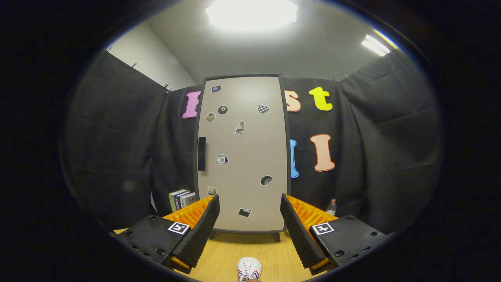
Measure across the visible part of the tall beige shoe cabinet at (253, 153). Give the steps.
True size: about 37.5 cm
Edge pixels: (194, 153), (290, 153)
Size in pixels = 290 - 194 = 96 px
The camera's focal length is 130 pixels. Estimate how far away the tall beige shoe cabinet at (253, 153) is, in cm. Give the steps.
Distance = focal length * true size / size in pixels = 130 * 37.5 / 96 = 50.8 cm
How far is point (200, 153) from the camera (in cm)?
47.6
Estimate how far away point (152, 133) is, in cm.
104.3
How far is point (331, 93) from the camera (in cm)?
87.3
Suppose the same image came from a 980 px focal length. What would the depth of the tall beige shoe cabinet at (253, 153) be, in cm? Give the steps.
Distance = focal length * true size / size in pixels = 980 * 37.5 / 96 = 382.8 cm
